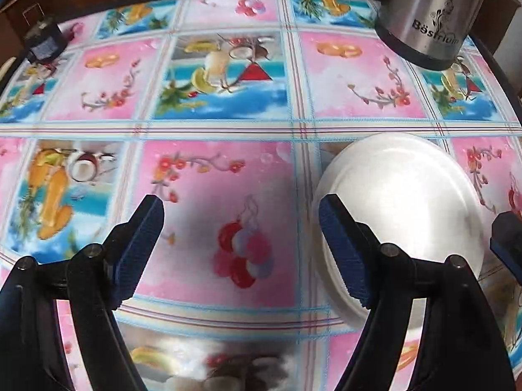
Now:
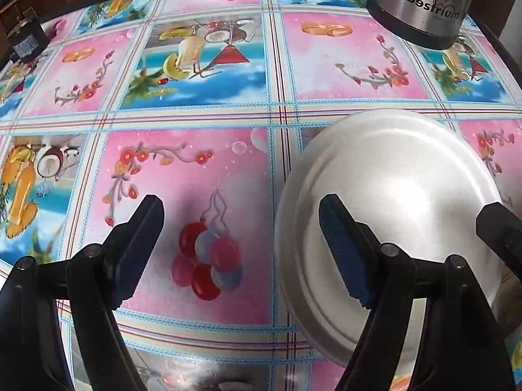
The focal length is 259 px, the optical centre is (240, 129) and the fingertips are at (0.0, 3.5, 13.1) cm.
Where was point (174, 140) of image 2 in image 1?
[208, 151]
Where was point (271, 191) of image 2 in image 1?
[295, 197]
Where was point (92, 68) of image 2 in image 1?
[119, 76]
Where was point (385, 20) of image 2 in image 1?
[391, 42]
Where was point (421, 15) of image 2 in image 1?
[424, 41]
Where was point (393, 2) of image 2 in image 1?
[399, 27]
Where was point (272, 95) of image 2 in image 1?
[294, 112]
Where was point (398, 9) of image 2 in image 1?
[404, 34]
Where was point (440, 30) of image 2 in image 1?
[441, 54]
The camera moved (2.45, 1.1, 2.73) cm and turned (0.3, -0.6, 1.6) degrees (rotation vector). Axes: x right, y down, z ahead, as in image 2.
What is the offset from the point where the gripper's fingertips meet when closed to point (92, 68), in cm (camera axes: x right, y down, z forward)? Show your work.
Match in image 1: (119, 76)
Lens distortion: too large to triangulate
Estimated depth ≈ 24.3 cm
Right of the camera ≈ -16.1 cm
Down from the camera ≈ -6.6 cm
Offset = (right, down, depth) − fingertips = (-16.1, -6.6, 24.3) − (0.0, 3.5, 13.1) = (-16.1, -10.1, 11.2) cm
Between the fingers? no
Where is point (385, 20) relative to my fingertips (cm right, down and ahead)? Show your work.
Match in image 1: (391, 42)
Lens distortion: too large to triangulate
Estimated depth ≈ 23.5 cm
Right of the camera ≈ 16.0 cm
Down from the camera ≈ -12.1 cm
Offset = (right, down, depth) − fingertips = (16.0, -12.1, 23.5) − (0.0, 3.5, 13.1) = (16.0, -15.6, 10.4) cm
Between the fingers? no
